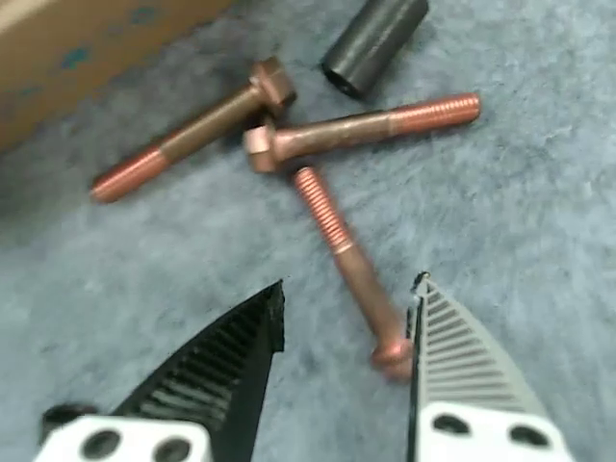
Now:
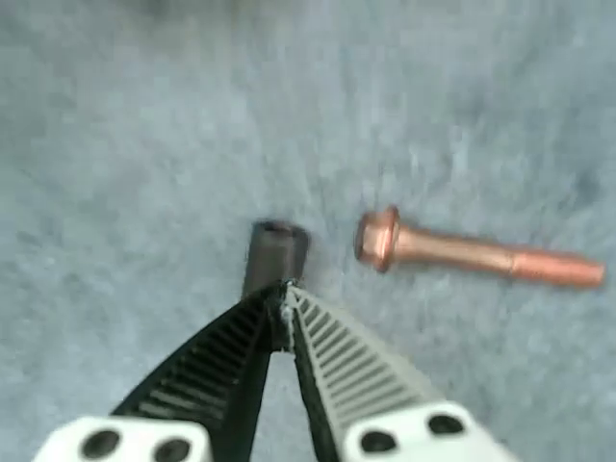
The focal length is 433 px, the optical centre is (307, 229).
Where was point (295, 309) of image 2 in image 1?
on the gripper
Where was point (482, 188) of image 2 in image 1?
hidden
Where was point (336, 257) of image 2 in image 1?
hidden
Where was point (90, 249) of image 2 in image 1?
out of view
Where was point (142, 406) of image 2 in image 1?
on the gripper
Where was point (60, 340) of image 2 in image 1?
out of view
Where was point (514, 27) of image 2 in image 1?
[235, 237]
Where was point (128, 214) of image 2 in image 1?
out of view
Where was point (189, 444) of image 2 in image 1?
on the gripper
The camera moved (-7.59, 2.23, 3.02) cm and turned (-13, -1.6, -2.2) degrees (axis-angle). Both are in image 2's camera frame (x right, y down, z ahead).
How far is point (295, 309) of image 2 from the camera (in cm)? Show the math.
Same point in image 1: it moves with the camera, so can't triangulate
Estimated depth ≈ 11.7 cm
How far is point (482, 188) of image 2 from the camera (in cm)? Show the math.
Same point in image 1: hidden, so can't triangulate
Estimated depth ≈ 13.2 cm
